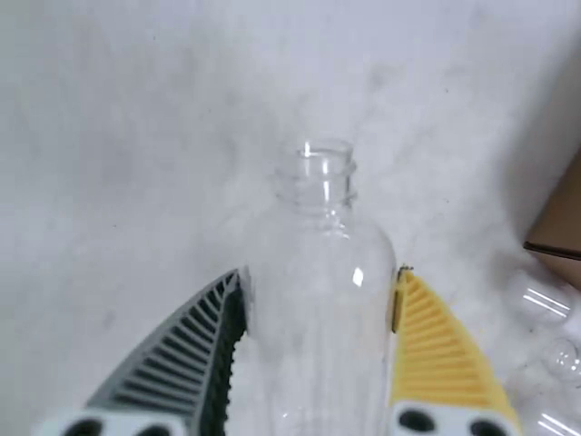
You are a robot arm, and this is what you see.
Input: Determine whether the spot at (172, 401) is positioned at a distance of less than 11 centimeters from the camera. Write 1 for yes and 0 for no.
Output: 1
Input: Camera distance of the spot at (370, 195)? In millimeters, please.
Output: 178 millimeters
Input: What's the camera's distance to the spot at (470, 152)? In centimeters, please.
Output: 18.5 centimeters
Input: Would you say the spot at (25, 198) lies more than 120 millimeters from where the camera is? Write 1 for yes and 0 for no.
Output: 1
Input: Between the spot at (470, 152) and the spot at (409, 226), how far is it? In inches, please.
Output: 1.7 inches
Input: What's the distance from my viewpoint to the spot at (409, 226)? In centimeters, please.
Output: 18.2 centimeters
